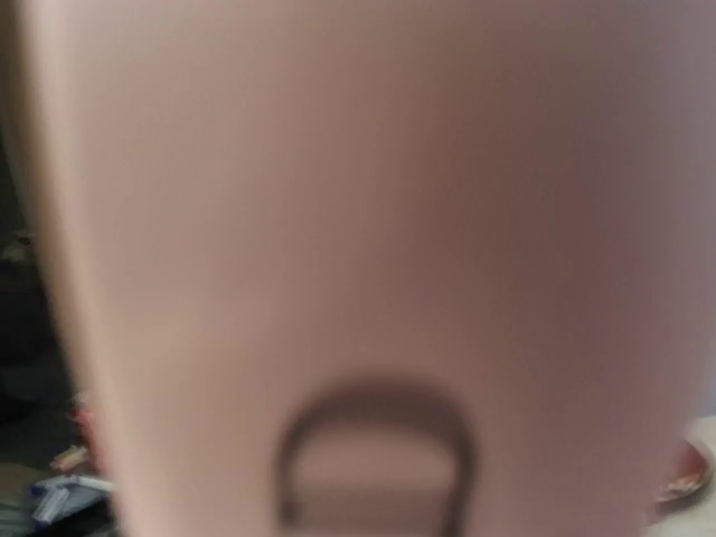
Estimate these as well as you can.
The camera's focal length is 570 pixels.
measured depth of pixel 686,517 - 0.527 m
